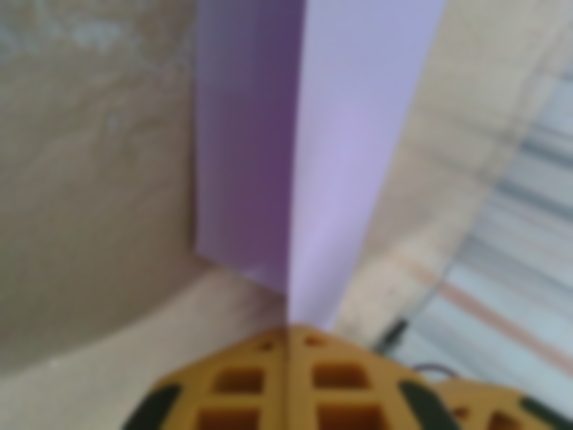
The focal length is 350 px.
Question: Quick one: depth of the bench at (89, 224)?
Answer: 65 millimeters

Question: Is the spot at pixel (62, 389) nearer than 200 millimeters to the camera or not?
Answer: yes

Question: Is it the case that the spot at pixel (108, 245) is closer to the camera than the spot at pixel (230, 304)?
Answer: yes

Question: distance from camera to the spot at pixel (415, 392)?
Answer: 59 millimeters

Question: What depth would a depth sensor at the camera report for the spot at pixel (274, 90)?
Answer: 63 millimeters

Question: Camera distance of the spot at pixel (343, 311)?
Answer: 235 millimeters

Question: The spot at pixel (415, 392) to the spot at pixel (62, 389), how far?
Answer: 79 millimeters

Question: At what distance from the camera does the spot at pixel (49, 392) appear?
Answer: 79 millimeters

